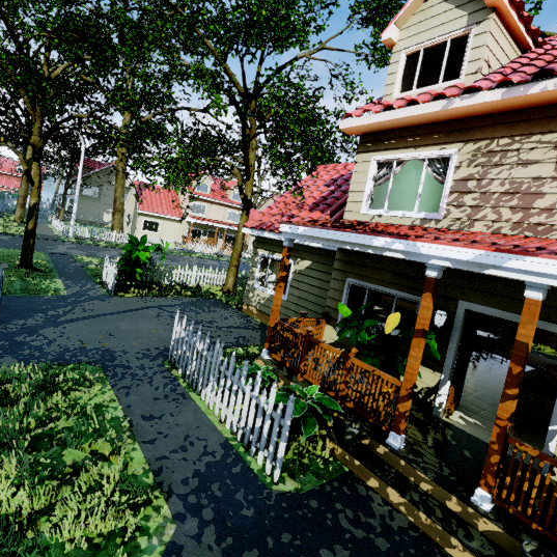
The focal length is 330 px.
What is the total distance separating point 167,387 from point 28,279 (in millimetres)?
9332

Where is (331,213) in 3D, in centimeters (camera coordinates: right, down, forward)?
(165, -209, 1048)

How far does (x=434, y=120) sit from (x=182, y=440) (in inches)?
297

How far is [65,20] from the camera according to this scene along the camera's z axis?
441 inches

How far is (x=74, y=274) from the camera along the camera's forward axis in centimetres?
1438

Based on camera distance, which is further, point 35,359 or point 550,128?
point 35,359

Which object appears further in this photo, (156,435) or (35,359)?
(35,359)

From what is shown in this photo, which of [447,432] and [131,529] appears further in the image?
[447,432]

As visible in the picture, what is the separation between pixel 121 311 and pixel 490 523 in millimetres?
9944

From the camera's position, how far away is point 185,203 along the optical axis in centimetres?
3862

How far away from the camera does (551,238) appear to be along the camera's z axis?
17.6 feet

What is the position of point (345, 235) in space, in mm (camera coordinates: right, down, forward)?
(1179, -767, 5891)

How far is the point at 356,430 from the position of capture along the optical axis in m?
5.15

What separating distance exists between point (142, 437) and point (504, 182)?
724 centimetres

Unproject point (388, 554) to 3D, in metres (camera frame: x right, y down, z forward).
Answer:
(1.20, 3.02, 3.89)

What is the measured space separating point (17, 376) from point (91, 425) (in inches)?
81.2

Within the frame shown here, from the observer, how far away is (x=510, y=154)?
5.83m

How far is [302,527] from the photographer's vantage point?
4.02 meters

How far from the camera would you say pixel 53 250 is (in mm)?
20010

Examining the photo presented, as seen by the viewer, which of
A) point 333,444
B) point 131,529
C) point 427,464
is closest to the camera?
point 131,529

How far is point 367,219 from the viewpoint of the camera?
26.2 ft

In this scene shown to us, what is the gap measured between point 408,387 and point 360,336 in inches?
42.8

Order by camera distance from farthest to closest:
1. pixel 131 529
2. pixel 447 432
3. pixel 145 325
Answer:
1. pixel 145 325
2. pixel 447 432
3. pixel 131 529
